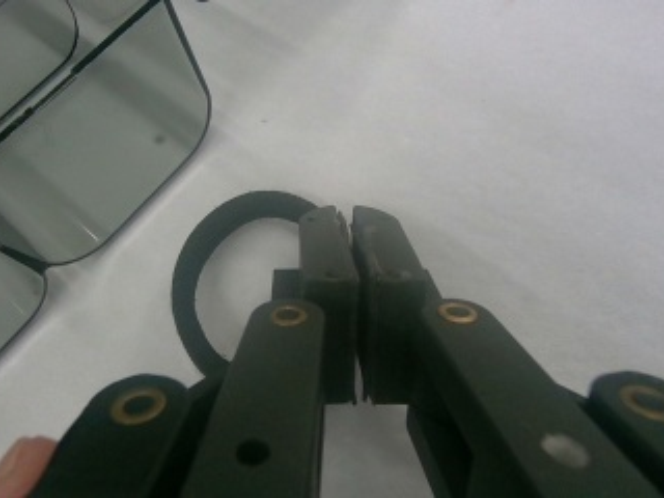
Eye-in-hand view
(1) Would the surface at <600, 333> be farther from the viewpoint than the surface at <602, 61>? Answer yes or no.
Solution: no
(2) Would the surface at <144, 308> be farther from the viewpoint than the surface at <115, 54>? Answer yes or no.
Solution: no
(3) Would the surface at <258, 65> be farther from the viewpoint than the surface at <21, 266>? Answer yes or no.
Solution: yes
(4) what depth is the surface at <229, 129> at
(Unit: cm)
Solution: 12.9
(5) Judging from the image, how far is the surface at <229, 129> from the surface at <602, 61> (cm)?
Solution: 10.8
(6) If you measured straight from the surface at <115, 54> to the surface at <258, 65> with a ruler, what would you get (cm)?
Solution: 4.7
